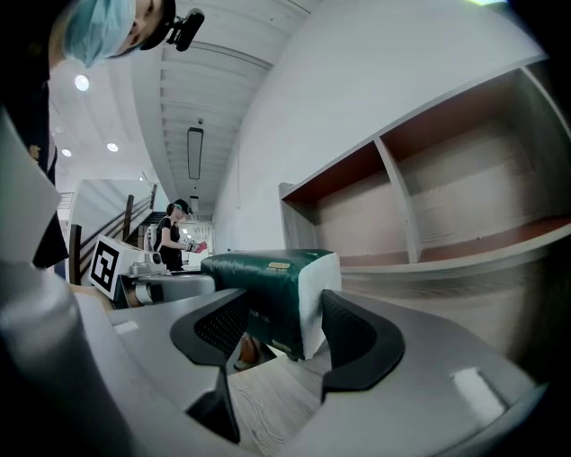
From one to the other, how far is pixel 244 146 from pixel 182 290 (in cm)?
154.7

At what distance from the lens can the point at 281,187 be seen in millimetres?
432

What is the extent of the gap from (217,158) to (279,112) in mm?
1939

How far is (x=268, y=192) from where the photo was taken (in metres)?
0.786

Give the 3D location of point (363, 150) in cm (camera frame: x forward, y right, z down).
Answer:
(20.8, 14.4, -14.3)

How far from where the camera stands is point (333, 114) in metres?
0.378

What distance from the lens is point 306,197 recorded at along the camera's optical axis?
42.9cm

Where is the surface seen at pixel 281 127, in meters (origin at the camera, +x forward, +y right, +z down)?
(0.669, -0.027, -0.580)

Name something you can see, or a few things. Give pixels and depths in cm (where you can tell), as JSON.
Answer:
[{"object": "shelf", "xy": [448, 179]}, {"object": "pack", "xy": [263, 287], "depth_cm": 10.5}, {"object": "person", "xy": [173, 237]}]

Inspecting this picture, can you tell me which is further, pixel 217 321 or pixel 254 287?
pixel 254 287

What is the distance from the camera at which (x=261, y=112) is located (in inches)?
36.92

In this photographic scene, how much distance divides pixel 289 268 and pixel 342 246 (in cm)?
33.3

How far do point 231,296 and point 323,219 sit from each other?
0.402 meters

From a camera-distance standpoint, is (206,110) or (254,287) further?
(206,110)

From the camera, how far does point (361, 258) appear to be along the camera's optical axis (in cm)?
29.4

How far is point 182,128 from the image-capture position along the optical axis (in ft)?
4.383

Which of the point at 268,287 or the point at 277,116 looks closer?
the point at 268,287

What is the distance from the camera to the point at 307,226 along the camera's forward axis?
1.496ft
